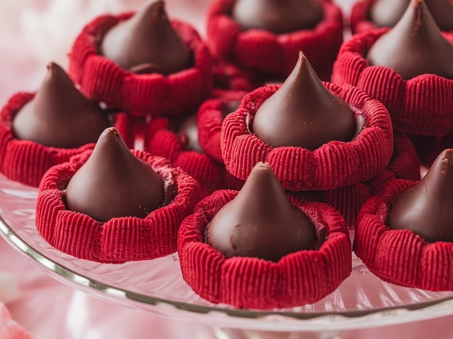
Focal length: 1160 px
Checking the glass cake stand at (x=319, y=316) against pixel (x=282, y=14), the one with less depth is the glass cake stand at (x=319, y=316).
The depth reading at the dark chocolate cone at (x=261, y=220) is 319 millimetres.
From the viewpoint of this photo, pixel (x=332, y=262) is 317 millimetres away.
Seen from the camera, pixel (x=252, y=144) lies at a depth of 336 millimetres.
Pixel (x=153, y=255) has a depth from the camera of 334 millimetres.
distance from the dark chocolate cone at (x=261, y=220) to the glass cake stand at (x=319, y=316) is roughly 31 millimetres
